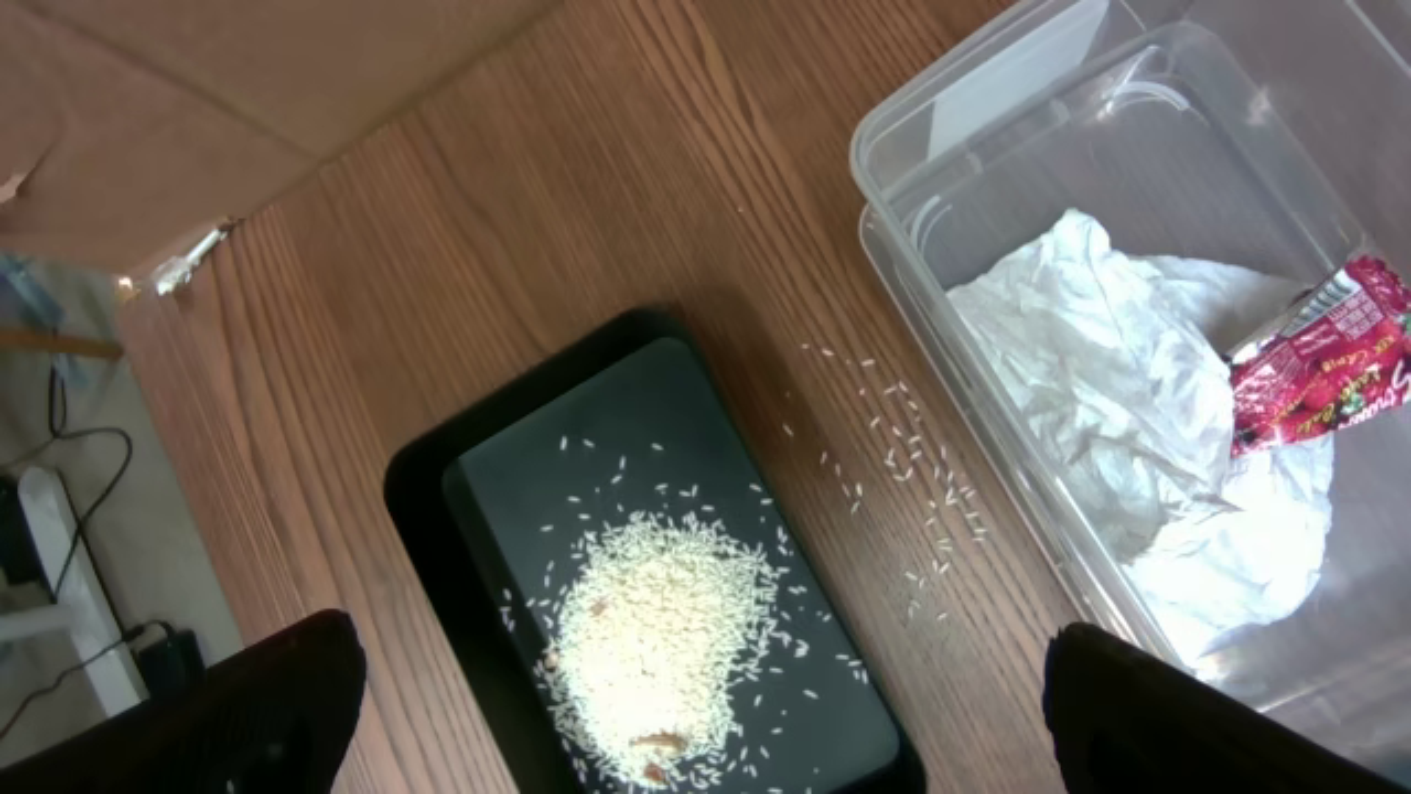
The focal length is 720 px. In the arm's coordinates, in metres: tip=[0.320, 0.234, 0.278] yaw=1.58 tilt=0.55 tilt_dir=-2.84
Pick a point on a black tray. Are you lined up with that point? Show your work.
Black tray: pixel (488, 475)
Where the gripper would land: (800, 502)
Error right in the picture ≈ -0.177 m
Error up in the picture ≈ 0.012 m
Picture right, in the arm's axes = (cos(yaw), sin(yaw)) = (cos(1.58), sin(1.58)) = (-0.009, 1.000)
Picture up, in the arm's axes = (-sin(yaw), cos(yaw)) = (-1.000, -0.009)
Move = error right · picture right + error up · picture up = -0.177 · (-0.009, 1.000) + 0.012 · (-1.000, -0.009) = (-0.010, -0.177) m
Target = tip + move = (0.320, 0.234) + (-0.010, -0.177) = (0.310, 0.057) m
Length of the move = √((-0.010)² + (-0.177)²) = 0.177 m
Lined up (within 0.02 m)? 0.177 ≥ 0.02, so no
